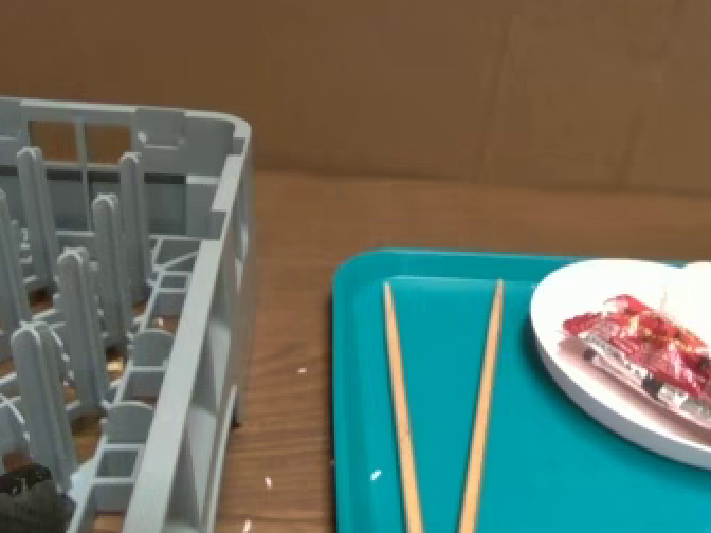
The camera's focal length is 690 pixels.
sensor-to-chopsticks @ (403,451) distance = 323 mm.
sensor-to-surface at (189,462) distance = 220 mm.
sensor-to-surface at (413,493) distance = 301 mm.
sensor-to-surface at (610,508) distance = 307 mm.
sensor-to-surface at (549,316) distance = 398 mm.
sensor-to-surface at (276,237) distance = 503 mm.
